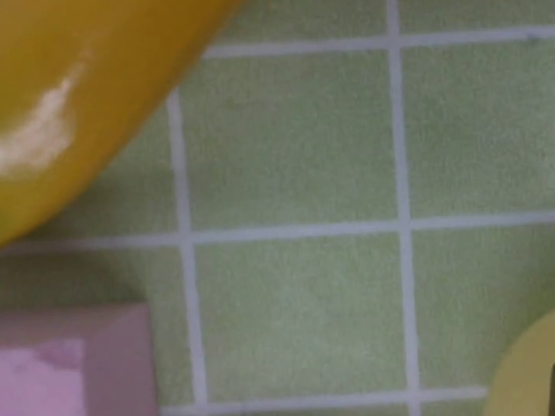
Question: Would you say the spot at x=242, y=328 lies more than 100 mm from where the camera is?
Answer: yep

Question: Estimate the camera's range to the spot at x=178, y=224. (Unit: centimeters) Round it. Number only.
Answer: 16

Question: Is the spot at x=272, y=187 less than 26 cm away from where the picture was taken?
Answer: yep

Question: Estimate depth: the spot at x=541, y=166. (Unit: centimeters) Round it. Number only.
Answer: 15

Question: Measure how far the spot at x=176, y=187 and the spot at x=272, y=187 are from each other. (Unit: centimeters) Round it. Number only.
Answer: 2

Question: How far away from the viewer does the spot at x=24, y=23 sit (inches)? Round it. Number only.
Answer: 5

